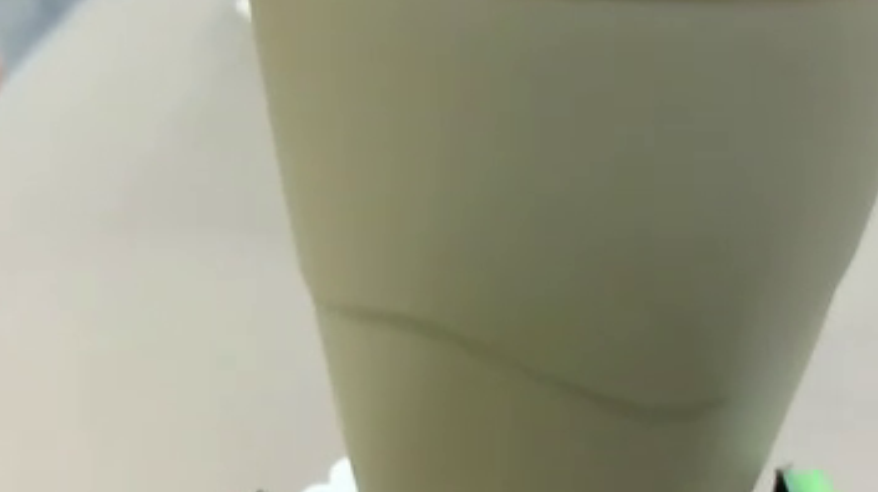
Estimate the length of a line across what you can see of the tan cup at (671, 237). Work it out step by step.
True size ≈ 6.8 cm
Opposite edges: (314, 300), (873, 203)
Size in the image = sqrt((873 - 314)^2 + (300 - 203)^2) = 567 px
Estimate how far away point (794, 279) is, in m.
0.10
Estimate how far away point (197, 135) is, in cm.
37.1
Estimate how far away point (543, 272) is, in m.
0.09
